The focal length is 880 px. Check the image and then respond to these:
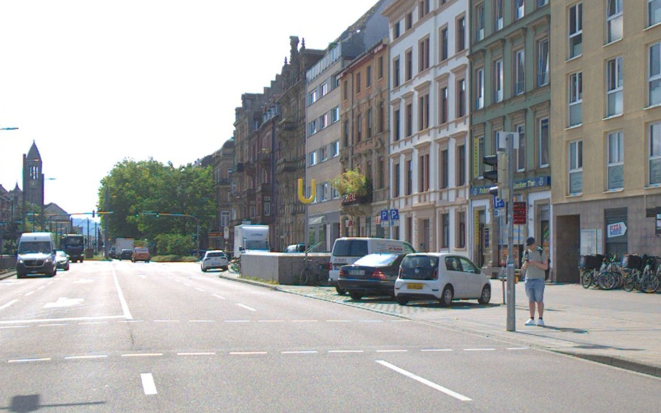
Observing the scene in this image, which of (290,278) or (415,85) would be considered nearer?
(290,278)

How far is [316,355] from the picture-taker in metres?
12.2

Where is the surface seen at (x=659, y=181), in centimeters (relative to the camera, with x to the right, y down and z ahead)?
(1177, -87, 3075)

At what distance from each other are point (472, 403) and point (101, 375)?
4459 millimetres

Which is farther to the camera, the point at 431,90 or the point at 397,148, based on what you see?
the point at 397,148

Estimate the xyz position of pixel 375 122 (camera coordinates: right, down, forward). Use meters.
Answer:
(3.26, -5.83, 64.48)

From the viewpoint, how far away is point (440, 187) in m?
51.8

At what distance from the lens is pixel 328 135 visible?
258ft

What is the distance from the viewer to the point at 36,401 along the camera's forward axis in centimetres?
885

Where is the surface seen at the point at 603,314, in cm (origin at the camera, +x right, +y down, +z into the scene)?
(668, 253, 2105)

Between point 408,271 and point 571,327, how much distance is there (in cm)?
895

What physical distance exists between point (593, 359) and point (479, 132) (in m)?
34.8

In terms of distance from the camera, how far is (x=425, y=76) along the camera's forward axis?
2119 inches

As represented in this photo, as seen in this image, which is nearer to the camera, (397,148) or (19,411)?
(19,411)

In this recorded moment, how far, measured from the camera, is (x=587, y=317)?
20.4m

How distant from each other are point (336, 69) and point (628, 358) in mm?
66285

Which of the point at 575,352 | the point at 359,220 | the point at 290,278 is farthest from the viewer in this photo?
the point at 359,220

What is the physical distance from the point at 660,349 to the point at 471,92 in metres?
36.0

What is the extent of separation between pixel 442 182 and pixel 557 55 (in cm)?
1530

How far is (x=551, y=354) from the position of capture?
12.4m

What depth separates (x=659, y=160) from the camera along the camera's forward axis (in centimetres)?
3054

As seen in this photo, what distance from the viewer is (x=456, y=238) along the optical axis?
4922 centimetres

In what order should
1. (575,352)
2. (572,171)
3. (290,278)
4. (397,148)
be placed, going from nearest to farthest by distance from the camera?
(575,352), (572,171), (290,278), (397,148)
